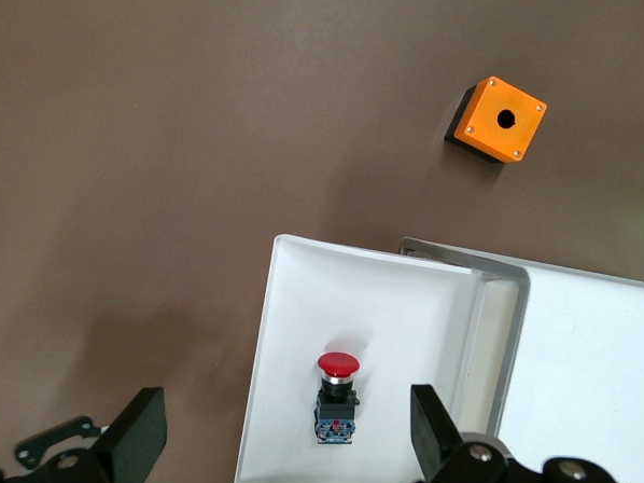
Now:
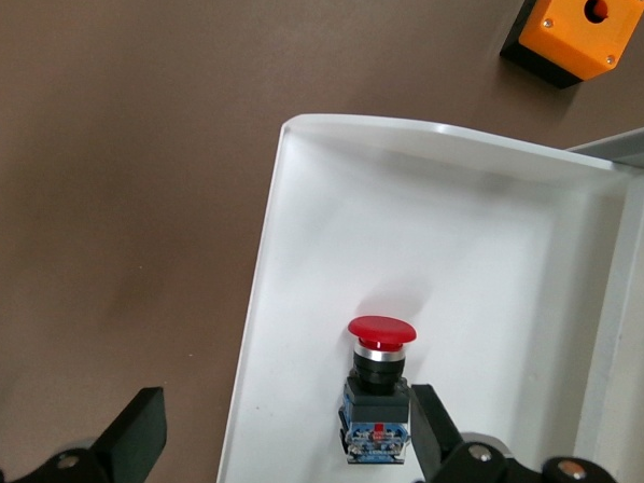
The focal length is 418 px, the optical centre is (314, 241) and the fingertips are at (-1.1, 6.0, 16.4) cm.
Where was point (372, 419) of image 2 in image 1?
[332, 417]
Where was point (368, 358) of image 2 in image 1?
[329, 382]
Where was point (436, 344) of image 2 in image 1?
[377, 368]
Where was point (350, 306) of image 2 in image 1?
[321, 345]
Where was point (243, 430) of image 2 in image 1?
[255, 423]
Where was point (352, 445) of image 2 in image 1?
[320, 433]
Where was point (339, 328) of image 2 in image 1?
[314, 360]
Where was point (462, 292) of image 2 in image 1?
[393, 336]
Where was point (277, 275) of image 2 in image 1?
[274, 328]
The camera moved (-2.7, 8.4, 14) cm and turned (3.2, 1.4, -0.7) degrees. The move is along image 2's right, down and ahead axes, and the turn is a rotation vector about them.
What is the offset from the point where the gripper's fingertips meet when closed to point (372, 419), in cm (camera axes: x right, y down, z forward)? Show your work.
Match in image 1: (332, 417)
Lens distortion: small
Corrected for the turn = (332, 417) rotated by (-3.2, -1.4, 0.7) degrees = (320, 445)
Disparity in x = 320 - 372 = -52 px
Pixels from centre = 320 - 314 = 6 px
Depth = (focal length × move right - pixels from centre × move ahead) / disparity = (418 × (-2.7) - 6 × 14) / (-52) = (-1128.6 - 84) / (-52) = -1212.6 / (-52) = 23.3 cm
Right of the camera = (x - centre x) × depth / focal length = (372 - 314) × 23.3 / 418 = 3.2 cm
Down from the camera = (y - centre y) × depth / focal length = (419 - 241) × 23.3 / 418 = 9.9 cm
From the fingertips = (right, down, depth) - fingertips = (3.2, 9.9, 23.3) - (-1.1, 6.0, 16.4) = (4.3, 3.9, 6.9) cm
Between the fingers? no
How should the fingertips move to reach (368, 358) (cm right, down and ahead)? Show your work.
Match in image 1: (329, 382)
Lens distortion: small
Corrected for the turn = (329, 382) rotated by (-3.2, -1.4, 0.7) degrees = (317, 409)
Disparity in x = 317 - 368 = -51 px
Pixels from centre = 317 - 314 = 3 px
Depth = (focal length × move right - pixels from centre × move ahead) / disparity = (418 × (-2.7) - 3 × 14) / (-51) = (-1128.6 - 42) / (-51) = -1170.6 / (-51) = 23.0 cm
Right of the camera = (x - centre x) × depth / focal length = (368 - 314) × 23.0 / 418 = 3.0 cm
Down from the camera = (y - centre y) × depth / focal length = (358 - 241) × 23.0 / 418 = 6.4 cm
From the fingertips = (right, down, depth) - fingertips = (3.0, 6.4, 23.0) - (-1.1, 6.0, 16.4) = (4.1, 0.4, 6.6) cm
Between the fingers? no
